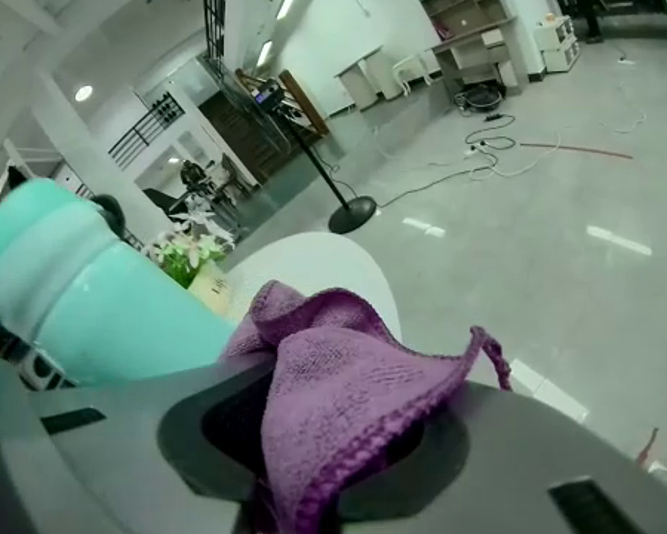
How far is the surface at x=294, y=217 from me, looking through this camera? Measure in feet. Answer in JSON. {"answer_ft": 6.5}
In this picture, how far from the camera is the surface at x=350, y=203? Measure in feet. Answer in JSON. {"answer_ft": 5.9}
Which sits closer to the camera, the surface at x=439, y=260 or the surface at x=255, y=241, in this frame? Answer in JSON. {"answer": "surface at x=439, y=260"}
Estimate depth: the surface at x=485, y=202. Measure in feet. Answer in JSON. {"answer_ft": 3.5}
